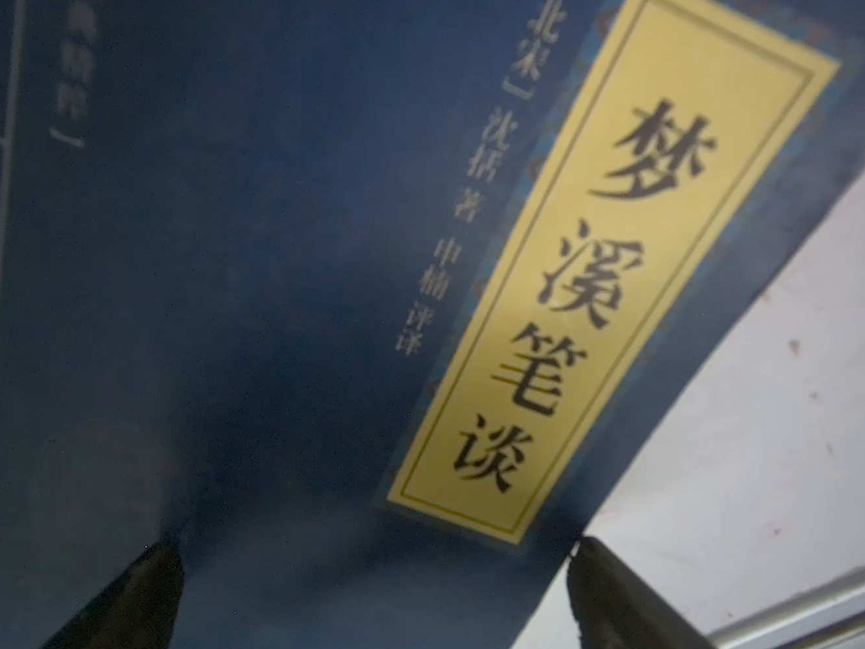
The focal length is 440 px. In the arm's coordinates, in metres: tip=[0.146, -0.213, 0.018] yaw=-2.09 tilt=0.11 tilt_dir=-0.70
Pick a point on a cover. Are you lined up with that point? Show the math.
Cover: pixel (266, 232)
Where the gripper would land: (379, 535)
Offset right in the image ~ -0.020 m
Offset up in the image ~ 0.067 m
Image right, in the arm's axes = (cos(yaw), sin(yaw)) = (cos(-2.09), sin(-2.09)) = (-0.496, -0.868)
Image up, in the arm's axes = (-sin(yaw), cos(yaw)) = (0.868, -0.496)
Move = offset right * image right + offset up * image up = -0.020 * (-0.496, -0.868) + 0.067 * (0.868, -0.496) = (0.068, -0.016) m
New position = tip + move = (0.146, -0.213) + (0.068, -0.016) = (0.214, -0.229) m
Distance to move = sqrt(0.068**2 + (-0.016)**2) = 0.070 m
Lined up (within 0.02 m)? 0.070 >= 0.02, so no
